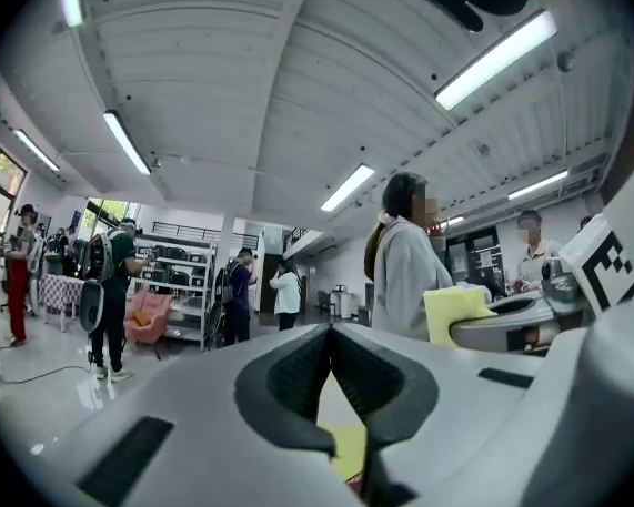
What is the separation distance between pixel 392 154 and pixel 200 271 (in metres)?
3.625

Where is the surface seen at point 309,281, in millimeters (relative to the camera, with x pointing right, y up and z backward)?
(-264, -935, -5585)

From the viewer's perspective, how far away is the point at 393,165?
6.895 feet

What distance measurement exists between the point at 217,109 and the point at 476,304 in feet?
7.493

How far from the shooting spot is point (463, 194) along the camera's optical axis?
2.512 m

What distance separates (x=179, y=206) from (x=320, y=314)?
4.520 metres

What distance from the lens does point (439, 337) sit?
14.9 cm

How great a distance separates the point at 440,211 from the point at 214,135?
4.516m

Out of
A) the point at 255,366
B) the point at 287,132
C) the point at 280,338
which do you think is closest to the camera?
the point at 255,366

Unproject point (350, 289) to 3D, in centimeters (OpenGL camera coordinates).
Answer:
(93.7, -101.7, -464.5)

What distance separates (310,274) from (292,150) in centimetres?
419.2

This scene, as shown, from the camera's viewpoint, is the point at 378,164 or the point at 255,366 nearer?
the point at 255,366

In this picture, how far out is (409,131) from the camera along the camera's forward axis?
1.493 metres

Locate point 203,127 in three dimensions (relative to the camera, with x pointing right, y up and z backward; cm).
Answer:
(-135.4, 145.4, -145.1)

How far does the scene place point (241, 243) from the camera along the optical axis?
466.0 cm

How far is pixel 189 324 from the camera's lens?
9.069ft

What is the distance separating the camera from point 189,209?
2967 mm

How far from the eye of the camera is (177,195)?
282.4 centimetres

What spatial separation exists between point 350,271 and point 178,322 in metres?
4.313

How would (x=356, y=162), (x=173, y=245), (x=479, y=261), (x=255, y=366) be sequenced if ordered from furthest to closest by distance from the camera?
(x=479, y=261), (x=173, y=245), (x=356, y=162), (x=255, y=366)

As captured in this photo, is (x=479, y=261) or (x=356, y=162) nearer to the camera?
(x=356, y=162)

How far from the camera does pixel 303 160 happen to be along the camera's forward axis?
2127 mm
